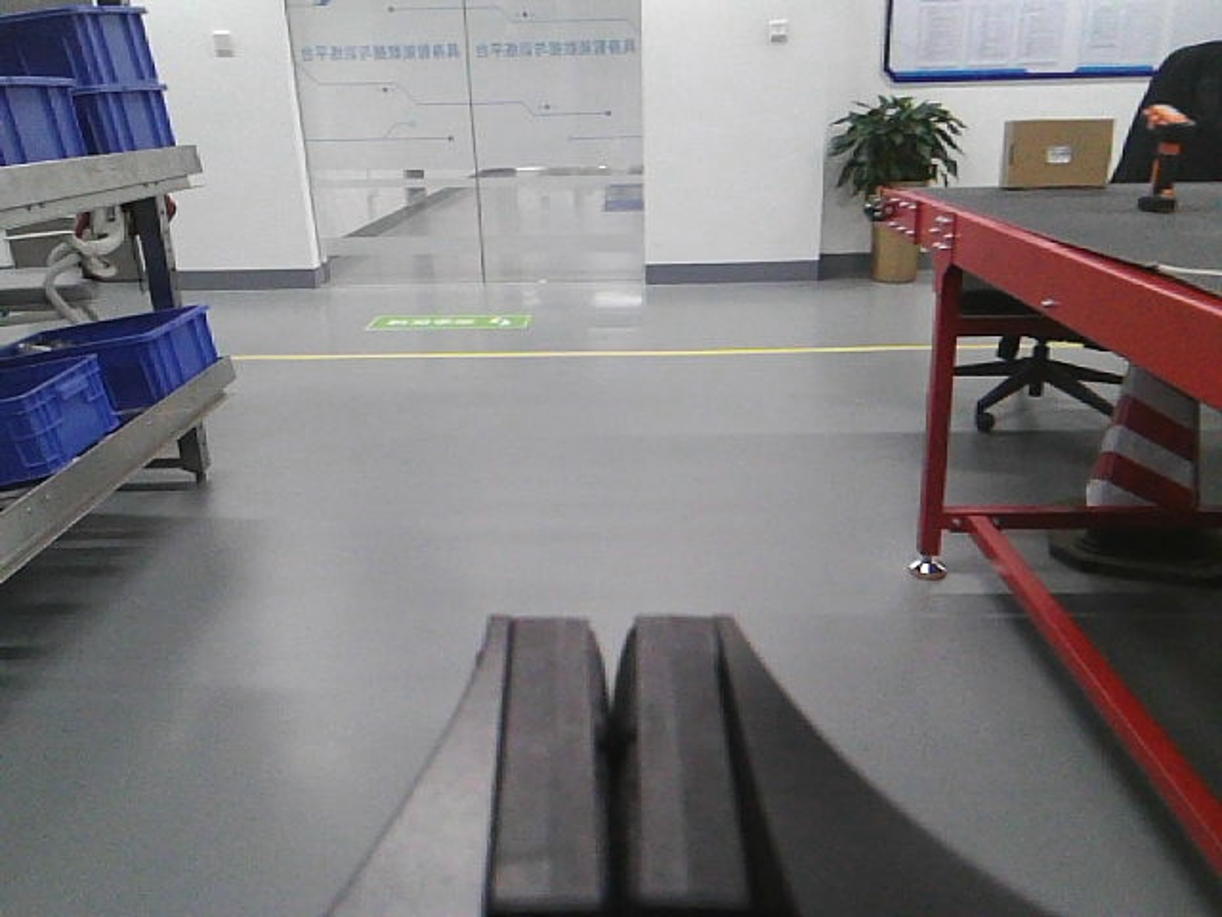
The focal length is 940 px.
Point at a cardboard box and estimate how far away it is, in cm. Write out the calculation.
Position in the image: (1062, 151)
Edges: (1003, 152), (1110, 152)
Apparent size = 1110 − 1003 = 107 px
True size ≈ 24.5 cm
Depth = focal length × true size ÷ apparent size = 940 × 24.5 ÷ 107 = 215.2 cm
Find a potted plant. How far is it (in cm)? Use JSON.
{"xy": [898, 142], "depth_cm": 483.7}
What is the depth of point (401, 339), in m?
4.216
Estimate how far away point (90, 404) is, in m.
1.964
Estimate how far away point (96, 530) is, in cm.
239.3
